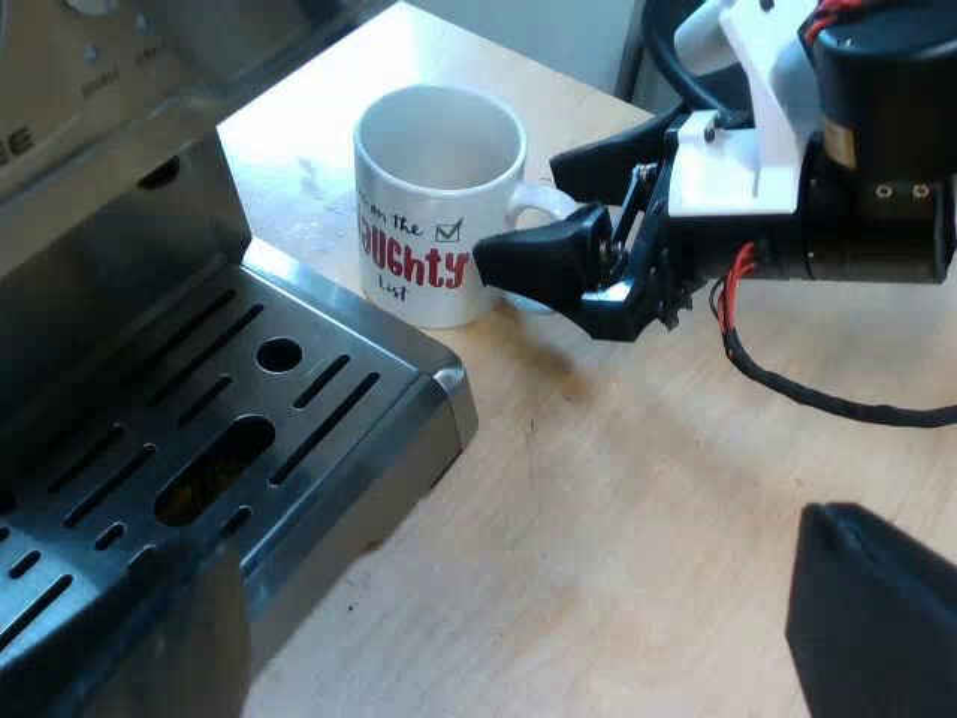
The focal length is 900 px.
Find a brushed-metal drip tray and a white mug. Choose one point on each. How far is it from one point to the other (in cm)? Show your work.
Brushed-metal drip tray: pixel (247, 419), depth ≈ 36.1 cm
White mug: pixel (440, 148), depth ≈ 46.4 cm
Difference in the image plane ≈ 15.2 cm
Depth difference = 46.4 - 36.1 = 10.3 cm
Straight-line distance = √(difference in the image plane² + depth difference²) = √(15.2² + 10.3²) = 18.4 cm
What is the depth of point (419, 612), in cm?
37.8
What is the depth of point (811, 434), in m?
0.454
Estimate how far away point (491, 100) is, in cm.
44.3
